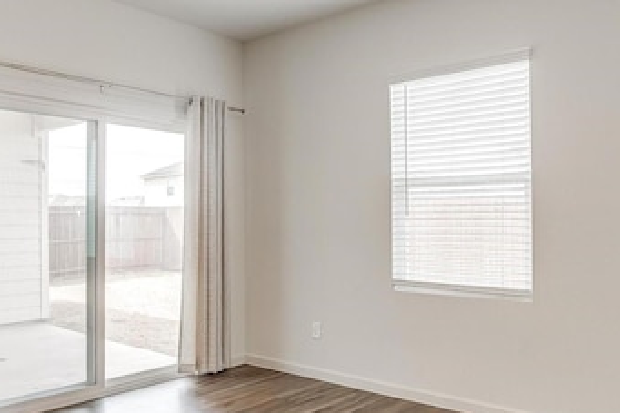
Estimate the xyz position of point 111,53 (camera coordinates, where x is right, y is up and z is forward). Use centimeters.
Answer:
(-143, 110, 417)

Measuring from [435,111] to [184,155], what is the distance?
1948mm

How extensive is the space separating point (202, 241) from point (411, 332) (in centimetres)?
173

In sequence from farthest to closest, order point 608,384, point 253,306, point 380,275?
point 253,306, point 380,275, point 608,384

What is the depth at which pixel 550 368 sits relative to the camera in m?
3.69

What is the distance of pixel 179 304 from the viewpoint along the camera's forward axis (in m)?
4.72

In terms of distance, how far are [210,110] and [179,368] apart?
83.2 inches

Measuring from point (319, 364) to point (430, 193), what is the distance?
1.62 meters

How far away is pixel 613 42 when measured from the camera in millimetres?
3556

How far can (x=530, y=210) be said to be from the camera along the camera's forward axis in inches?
150

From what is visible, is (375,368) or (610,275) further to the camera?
(375,368)

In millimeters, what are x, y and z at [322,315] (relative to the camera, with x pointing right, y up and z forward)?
(88, -872, 4699)

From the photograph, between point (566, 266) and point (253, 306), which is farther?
point (253, 306)

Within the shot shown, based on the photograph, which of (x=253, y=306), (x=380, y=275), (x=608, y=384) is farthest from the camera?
(x=253, y=306)

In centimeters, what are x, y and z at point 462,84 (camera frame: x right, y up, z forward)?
(97, 79, 410)

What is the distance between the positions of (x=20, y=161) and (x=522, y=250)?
322 centimetres

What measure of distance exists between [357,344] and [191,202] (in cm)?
170

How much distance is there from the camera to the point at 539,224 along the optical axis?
3.74 metres

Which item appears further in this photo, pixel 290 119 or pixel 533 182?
pixel 290 119

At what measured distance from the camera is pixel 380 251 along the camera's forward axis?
438cm

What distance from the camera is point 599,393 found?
3.53 metres

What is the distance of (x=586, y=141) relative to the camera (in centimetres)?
361

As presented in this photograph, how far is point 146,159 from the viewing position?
4493 millimetres
